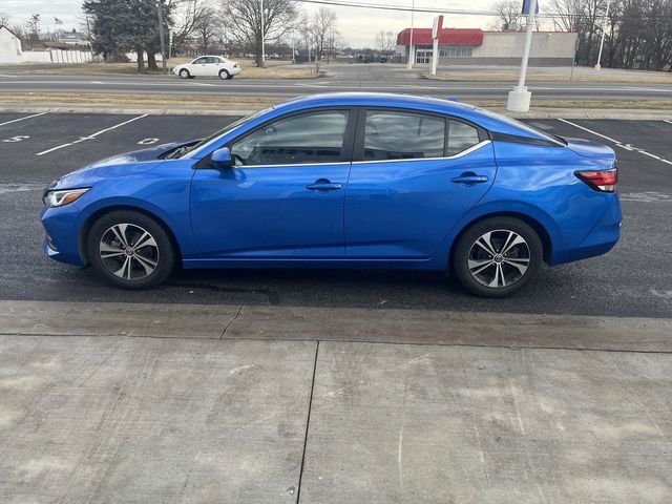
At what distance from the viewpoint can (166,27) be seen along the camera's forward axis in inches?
1818

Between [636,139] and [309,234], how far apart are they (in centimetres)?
1195

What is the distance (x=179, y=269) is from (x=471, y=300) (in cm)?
250

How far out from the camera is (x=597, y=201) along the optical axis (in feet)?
14.1

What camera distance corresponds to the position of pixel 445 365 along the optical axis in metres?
3.41

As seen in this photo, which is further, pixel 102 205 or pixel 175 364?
pixel 102 205

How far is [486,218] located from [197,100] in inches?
718

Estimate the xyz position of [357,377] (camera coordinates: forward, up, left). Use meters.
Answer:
(3.28, -0.73, -0.13)

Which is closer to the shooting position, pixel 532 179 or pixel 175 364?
pixel 175 364

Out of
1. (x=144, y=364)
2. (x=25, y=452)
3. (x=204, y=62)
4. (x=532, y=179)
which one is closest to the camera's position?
(x=25, y=452)

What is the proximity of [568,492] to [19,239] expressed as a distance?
5.50m

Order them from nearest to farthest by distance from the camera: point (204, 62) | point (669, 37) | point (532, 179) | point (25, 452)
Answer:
1. point (25, 452)
2. point (532, 179)
3. point (204, 62)
4. point (669, 37)

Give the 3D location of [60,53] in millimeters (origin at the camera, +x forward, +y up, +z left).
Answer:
(77438, 27372, 37917)

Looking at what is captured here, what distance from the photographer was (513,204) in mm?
4211

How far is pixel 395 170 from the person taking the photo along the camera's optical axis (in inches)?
165

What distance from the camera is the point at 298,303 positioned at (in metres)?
4.36

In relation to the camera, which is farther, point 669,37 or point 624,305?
point 669,37

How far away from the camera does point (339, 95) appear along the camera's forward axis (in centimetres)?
462

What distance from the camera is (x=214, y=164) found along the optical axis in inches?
165

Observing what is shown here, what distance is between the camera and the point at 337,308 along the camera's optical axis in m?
4.30

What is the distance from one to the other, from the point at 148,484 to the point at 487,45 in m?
79.3

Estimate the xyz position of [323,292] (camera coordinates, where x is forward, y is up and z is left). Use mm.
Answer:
(4602, -330, 99)

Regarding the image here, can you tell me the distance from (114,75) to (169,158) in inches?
1671
